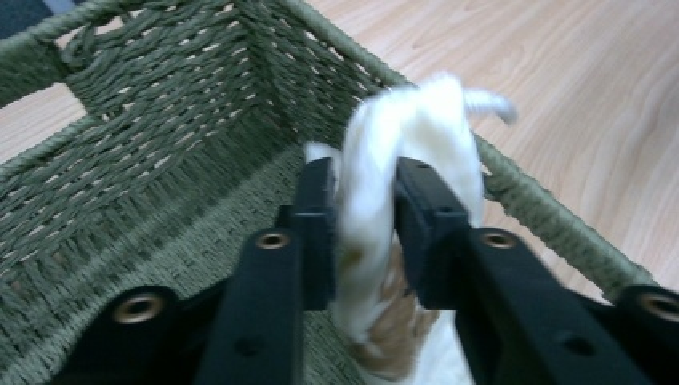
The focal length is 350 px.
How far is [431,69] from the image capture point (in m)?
0.290

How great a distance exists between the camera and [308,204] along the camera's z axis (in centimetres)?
8.4

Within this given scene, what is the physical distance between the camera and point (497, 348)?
0.200 feet

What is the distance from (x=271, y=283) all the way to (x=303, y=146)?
0.183 metres

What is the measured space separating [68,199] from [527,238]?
0.921 feet

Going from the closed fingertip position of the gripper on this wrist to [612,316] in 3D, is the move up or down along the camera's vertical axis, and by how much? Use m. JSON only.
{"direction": "down", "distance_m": 0.020}

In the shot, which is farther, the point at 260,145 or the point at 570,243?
the point at 260,145

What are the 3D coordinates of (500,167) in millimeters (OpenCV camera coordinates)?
(53, -8, 115)

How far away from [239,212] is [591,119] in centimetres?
29.1

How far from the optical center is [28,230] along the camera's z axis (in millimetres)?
177

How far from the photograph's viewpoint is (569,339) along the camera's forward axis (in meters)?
0.051

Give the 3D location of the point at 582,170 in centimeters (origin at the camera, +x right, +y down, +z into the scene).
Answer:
(18.7, -1.7, 26.6)

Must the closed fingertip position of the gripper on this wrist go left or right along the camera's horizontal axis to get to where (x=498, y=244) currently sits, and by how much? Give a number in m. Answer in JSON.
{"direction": "right", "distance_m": 0.024}

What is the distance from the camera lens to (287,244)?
2.93 inches

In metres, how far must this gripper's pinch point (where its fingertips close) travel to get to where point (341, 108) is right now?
0.068

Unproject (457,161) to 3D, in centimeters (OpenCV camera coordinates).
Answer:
(3.5, -0.9, 10.4)

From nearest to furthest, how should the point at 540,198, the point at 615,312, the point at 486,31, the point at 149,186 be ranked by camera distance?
the point at 615,312, the point at 540,198, the point at 149,186, the point at 486,31

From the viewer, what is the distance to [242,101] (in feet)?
0.760

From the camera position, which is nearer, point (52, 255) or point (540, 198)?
point (540, 198)

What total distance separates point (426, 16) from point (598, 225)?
22.2 centimetres

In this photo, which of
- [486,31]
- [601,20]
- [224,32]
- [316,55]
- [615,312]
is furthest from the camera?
[601,20]

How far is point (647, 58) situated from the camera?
0.323 m

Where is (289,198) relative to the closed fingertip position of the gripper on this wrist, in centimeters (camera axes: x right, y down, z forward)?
(-4.3, 0.2, 11.4)

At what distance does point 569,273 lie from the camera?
23.2 centimetres

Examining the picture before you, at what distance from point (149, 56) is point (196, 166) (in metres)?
0.084

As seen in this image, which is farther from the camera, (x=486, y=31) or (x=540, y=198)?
(x=486, y=31)

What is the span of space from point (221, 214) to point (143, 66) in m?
0.094
